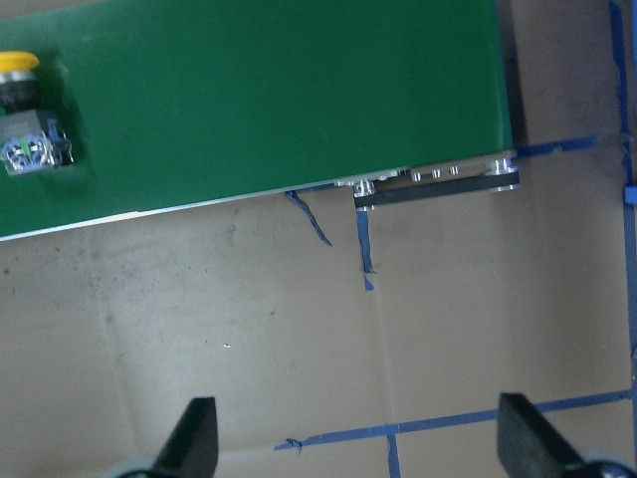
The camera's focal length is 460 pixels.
> Which is closest to the camera between pixel (41, 365) and pixel (187, 119)?
Pixel (187, 119)
> Determine whether pixel (100, 159) is positioned at a distance of less than 160 millimeters from the camera. Reply YES or NO.
NO
> Compute the depth of pixel (72, 292) in camera coordinates. No need to be exact.
About 426 millimeters
> need distance pixel (100, 159) to pixel (187, 119)
No need to be exact.
About 71 millimeters
> how far away is pixel (50, 342) from the camera in this shot
No need to be exact.
About 433 millimeters
